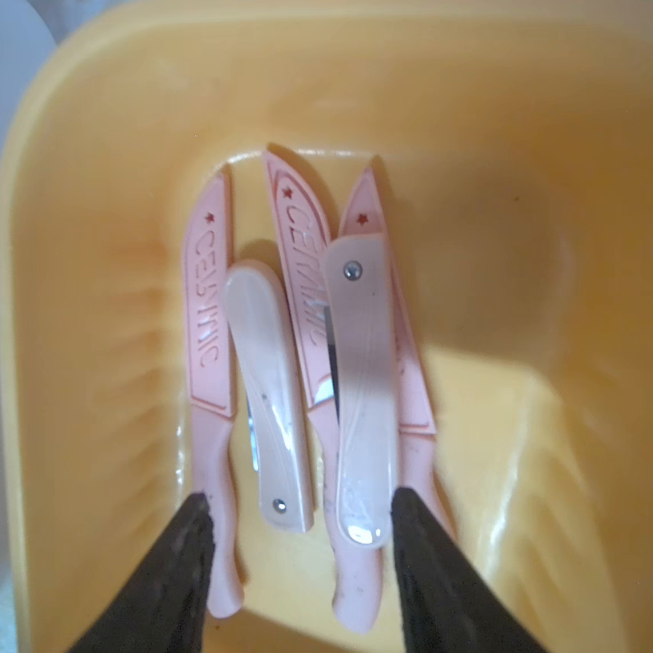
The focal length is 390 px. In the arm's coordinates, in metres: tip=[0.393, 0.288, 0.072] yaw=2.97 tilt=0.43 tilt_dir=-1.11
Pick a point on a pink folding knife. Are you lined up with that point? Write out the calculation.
Pink folding knife: pixel (361, 382)
Where the gripper would land: (333, 431)
Offset right in the image ≈ 0.010 m
Offset up in the image ≈ 0.020 m
Image right, in the arm's axes = (cos(yaw), sin(yaw)) = (cos(2.97), sin(2.97)) = (-0.985, 0.171)
Image up, in the arm's axes = (-sin(yaw), cos(yaw)) = (-0.171, -0.985)
Move = offset right × image right + offset up × image up = 0.010 × (-0.985, 0.171) + 0.020 × (-0.171, -0.985) = (-0.013, -0.018) m
Target = tip + move = (0.393, 0.288) + (-0.013, -0.018) = (0.380, 0.270) m
Distance to move = √((-0.013)² + (-0.018)²) = 0.022 m
Lined up (within 0.02 m)? 0.022 ≥ 0.02, so no
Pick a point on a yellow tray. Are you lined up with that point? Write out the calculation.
Yellow tray: pixel (456, 27)
Where the gripper would land: (333, 431)
Offset right in the image ≈ 0.031 m
Offset up in the image ≈ 0.104 m
Image right, in the arm's axes = (cos(yaw), sin(yaw)) = (cos(2.97), sin(2.97)) = (-0.985, 0.171)
Image up, in the arm's axes = (-sin(yaw), cos(yaw)) = (-0.171, -0.985)
Move = offset right × image right + offset up × image up = 0.031 × (-0.985, 0.171) + 0.104 × (-0.171, -0.985) = (-0.048, -0.097) m
Target = tip + move = (0.393, 0.288) + (-0.048, -0.097) = (0.345, 0.191) m
Distance to move = √((-0.048)² + (-0.097)²) = 0.108 m
Lined up (within 0.02 m)? 0.108 ≥ 0.02, so no
